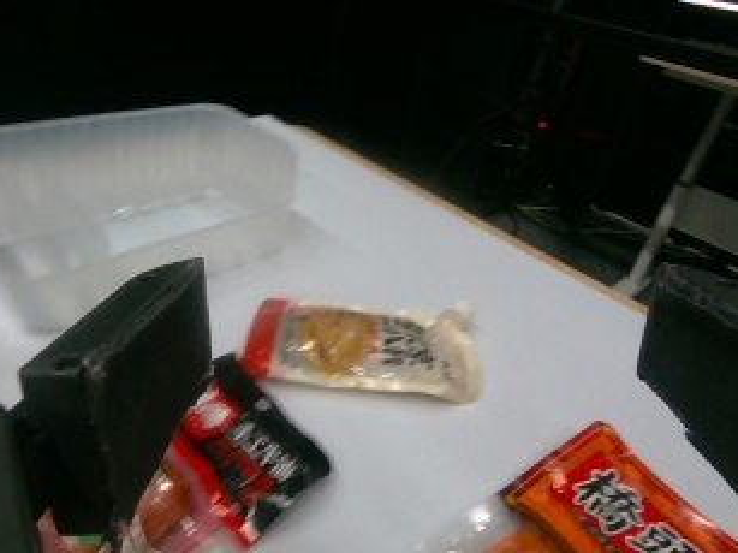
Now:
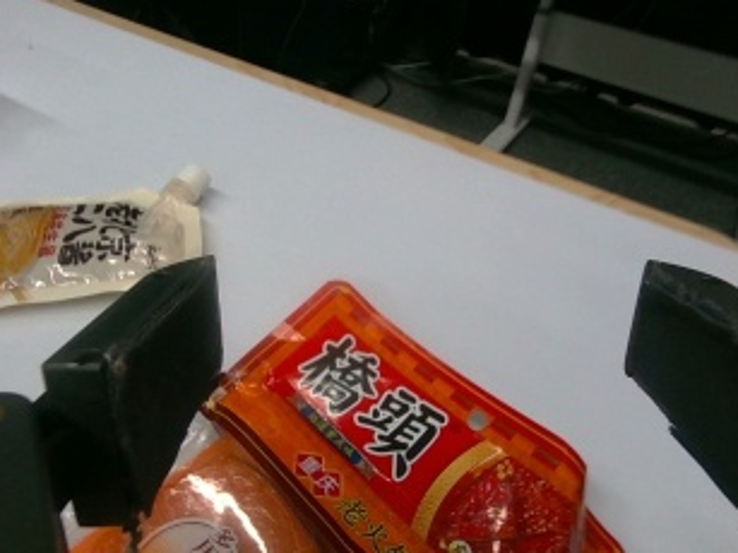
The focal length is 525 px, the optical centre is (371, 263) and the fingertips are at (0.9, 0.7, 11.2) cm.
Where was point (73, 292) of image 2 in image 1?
[392, 386]
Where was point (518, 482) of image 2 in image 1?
out of view
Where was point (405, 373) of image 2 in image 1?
[664, 512]
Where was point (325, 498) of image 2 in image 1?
out of view
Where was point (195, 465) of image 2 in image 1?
[511, 544]
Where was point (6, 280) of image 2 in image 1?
[347, 366]
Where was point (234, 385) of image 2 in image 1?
[524, 491]
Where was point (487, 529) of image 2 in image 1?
out of view
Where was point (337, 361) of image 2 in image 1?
[605, 488]
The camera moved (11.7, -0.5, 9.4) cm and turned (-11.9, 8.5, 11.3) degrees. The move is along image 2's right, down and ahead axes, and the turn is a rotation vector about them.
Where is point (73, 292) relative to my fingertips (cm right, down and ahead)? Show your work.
In image 1: (392, 386)
Lens distortion: small
Corrected for the turn = (392, 386) rotated by (11.9, -8.5, -11.3) degrees = (327, 277)
Disparity in x = 327 - 73 = 254 px
Pixels from centre = 327 - 371 = -44 px
Depth = (focal length × move right - pixels from centre × move ahead) / disparity = (525 × 11.7 - (-44) × 9.4) / 254 = (6142.5 - (-413.6)) / 254 = 6556.1 / 254 = 25.8 cm
Right of the camera ≈ -14.8 cm
Down from the camera ≈ 1.4 cm
From the fingertips = (right, down, depth) - fingertips = (-14.8, 1.4, 25.8) - (0.9, 0.7, 11.2) = (-15.7, 0.7, 14.6) cm
Would closing now pinch that exact spot? no
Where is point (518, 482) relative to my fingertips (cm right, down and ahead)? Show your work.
In image 1: out of view, so can't triangulate
Depth by eye ≈ 19.2 cm
Right of the camera = (x - centre x) × depth / focal length = (518 - 371) × 19.2 / 525 = 5.4 cm
Down from the camera = (y - centre y) × depth / focal length = (482 - 263) × 19.2 / 525 = 8.0 cm
From the fingertips = (right, down, depth) - fingertips = (5.4, 8.0, 19.2) - (0.9, 0.7, 11.2) = (4.5, 7.3, 8.0) cm
Would closing now pinch that exact spot? no
